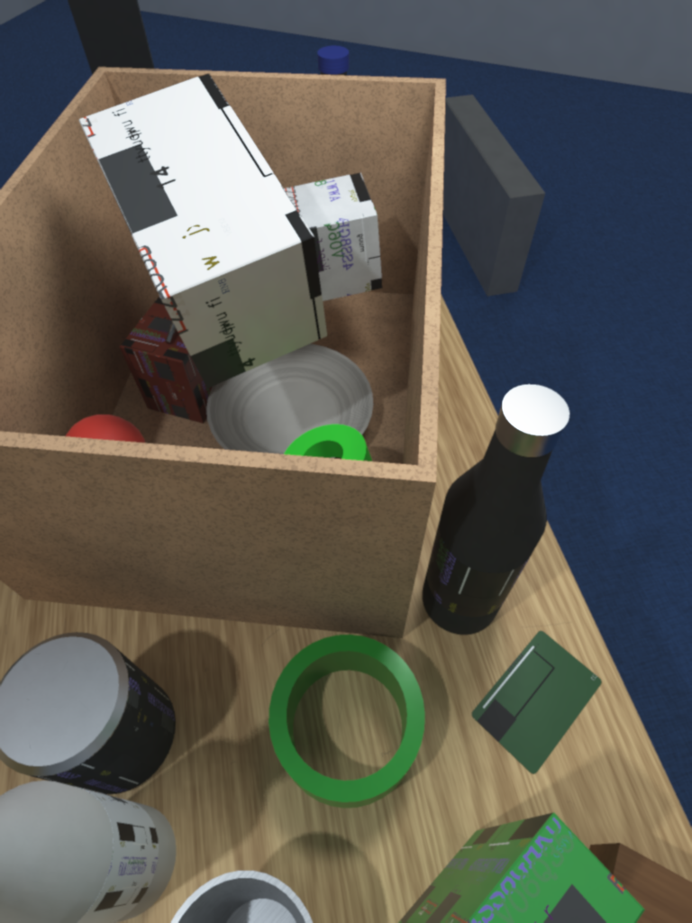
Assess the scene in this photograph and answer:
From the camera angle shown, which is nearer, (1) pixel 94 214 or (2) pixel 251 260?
(2) pixel 251 260

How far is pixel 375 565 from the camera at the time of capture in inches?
13.18

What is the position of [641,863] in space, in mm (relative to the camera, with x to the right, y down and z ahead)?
(162, 220, 316)

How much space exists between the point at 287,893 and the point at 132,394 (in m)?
0.443

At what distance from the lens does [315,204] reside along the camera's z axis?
47.1cm

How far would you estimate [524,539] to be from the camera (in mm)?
320

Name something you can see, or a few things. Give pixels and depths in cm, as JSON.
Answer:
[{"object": "box", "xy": [211, 227], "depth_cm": 33.3}, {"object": "plate", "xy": [288, 400], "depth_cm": 56.3}]

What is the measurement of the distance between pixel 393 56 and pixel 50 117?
171.9 cm

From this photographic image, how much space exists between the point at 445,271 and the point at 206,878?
192.7 cm

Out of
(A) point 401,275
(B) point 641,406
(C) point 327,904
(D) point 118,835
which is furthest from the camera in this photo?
(B) point 641,406

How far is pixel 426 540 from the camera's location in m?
0.483

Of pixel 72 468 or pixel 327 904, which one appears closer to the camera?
pixel 72 468

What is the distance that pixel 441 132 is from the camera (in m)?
0.430

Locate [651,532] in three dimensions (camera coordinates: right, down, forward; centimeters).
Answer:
(75.0, 17.4, 141.9)

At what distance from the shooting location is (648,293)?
1920mm

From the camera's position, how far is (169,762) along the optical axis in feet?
1.284

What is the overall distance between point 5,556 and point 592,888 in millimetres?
375

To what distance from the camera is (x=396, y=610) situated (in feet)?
1.282
